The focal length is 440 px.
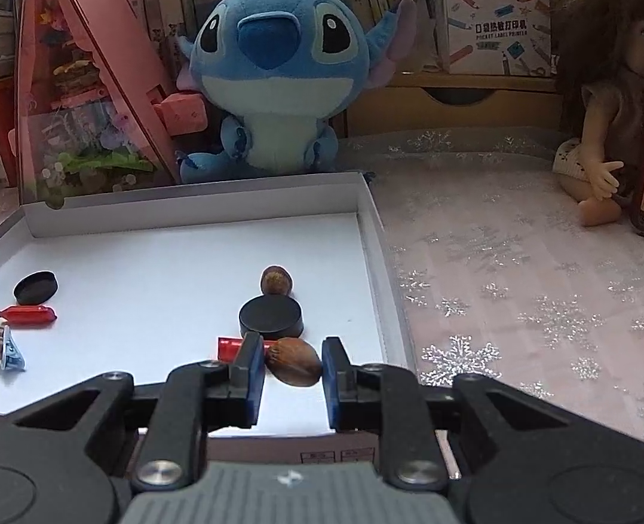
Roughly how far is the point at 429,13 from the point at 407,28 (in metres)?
0.08

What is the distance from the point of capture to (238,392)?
0.09m

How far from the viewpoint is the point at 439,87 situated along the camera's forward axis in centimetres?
41.7

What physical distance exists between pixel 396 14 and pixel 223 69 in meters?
0.17

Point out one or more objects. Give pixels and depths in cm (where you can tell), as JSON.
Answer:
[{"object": "white shallow box", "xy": [373, 240]}, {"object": "small brown nut", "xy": [276, 281], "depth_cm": 25.2}, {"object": "blue clip", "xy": [10, 350], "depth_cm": 20.6}]

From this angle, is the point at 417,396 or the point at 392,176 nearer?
the point at 417,396

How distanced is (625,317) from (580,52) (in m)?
0.24

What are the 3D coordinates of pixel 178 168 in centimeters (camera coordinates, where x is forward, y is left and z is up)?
(37.4, 12.6, 8.2)

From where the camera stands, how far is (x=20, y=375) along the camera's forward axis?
20.5cm

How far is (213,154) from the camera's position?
1.222 ft

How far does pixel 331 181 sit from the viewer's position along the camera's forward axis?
336mm

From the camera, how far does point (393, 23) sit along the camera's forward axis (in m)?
0.36

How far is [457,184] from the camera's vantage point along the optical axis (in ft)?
1.26

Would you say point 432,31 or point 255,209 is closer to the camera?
point 255,209

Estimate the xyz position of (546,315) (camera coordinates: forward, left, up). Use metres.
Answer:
(0.235, -0.131, -0.032)

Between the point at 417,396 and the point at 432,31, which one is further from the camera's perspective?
the point at 432,31

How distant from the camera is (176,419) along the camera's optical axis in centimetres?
7.1

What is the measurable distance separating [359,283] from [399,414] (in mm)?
195
